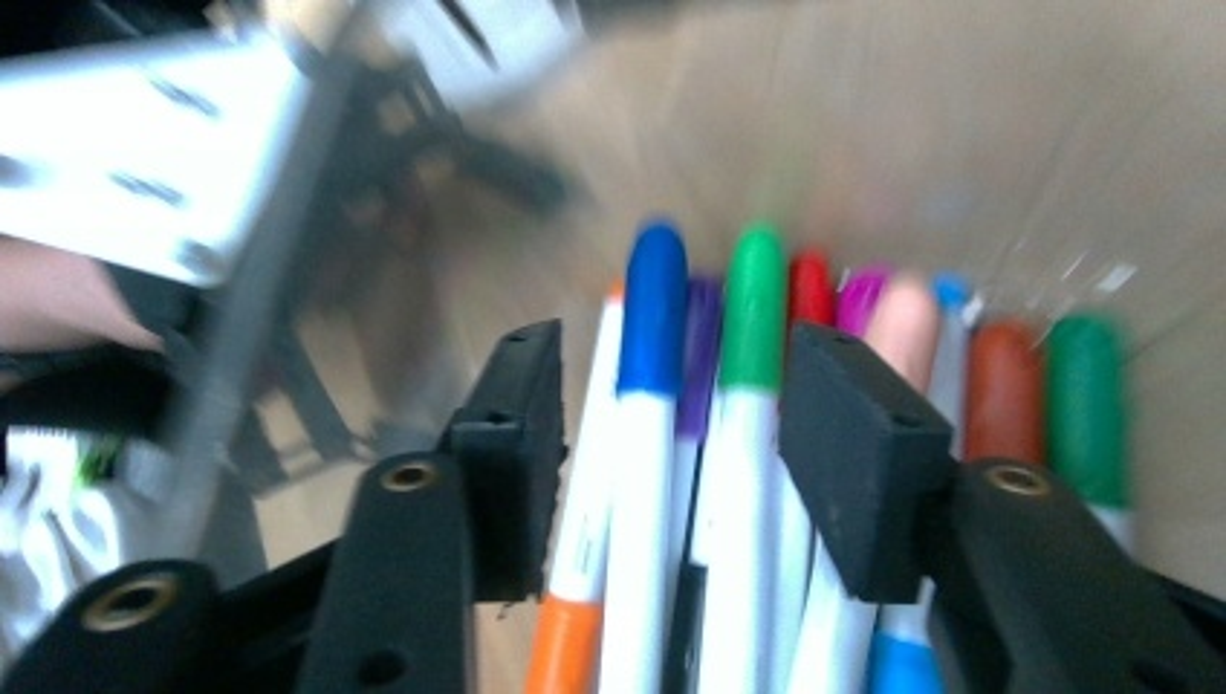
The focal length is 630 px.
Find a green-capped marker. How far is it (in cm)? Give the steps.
Position in the image: (756, 302)
Opposite edges: (728, 303), (785, 308)
Size in pixels = sqrt((785 - 728)^2 + (308 - 303)^2) = 57 px
Physical size ≈ 1.5 cm
Depth = focal length * physical size / size in pixels = 630 * 1.5 / 57 = 16.6 cm
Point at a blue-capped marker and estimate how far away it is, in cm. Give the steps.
Position in the image: (657, 276)
Opposite edges: (621, 455), (673, 458)
Size in pixels = sqrt((673 - 621)^2 + (458 - 455)^2) = 52 px
Physical size ≈ 1.3 cm
Depth = focal length * physical size / size in pixels = 630 * 1.3 / 52 = 15.8 cm
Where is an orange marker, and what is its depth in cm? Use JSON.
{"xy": [1007, 357], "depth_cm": 15.0}
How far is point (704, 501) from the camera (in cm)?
16.0
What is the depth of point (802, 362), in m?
0.100
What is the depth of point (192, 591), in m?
0.061
